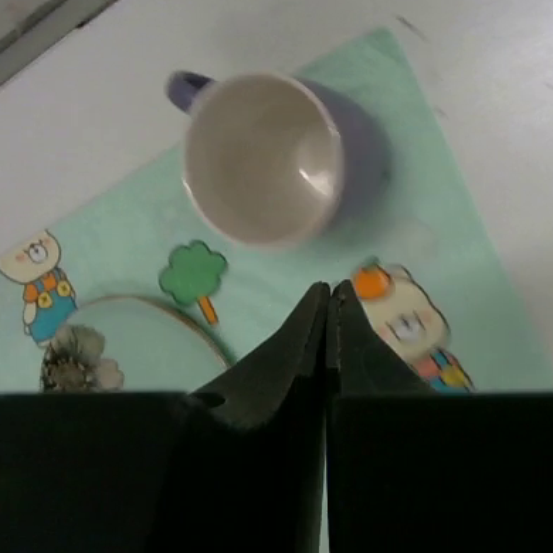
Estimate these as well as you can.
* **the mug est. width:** 3.3 in
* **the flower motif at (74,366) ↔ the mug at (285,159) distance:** 9.9 in
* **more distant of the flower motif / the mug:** the flower motif
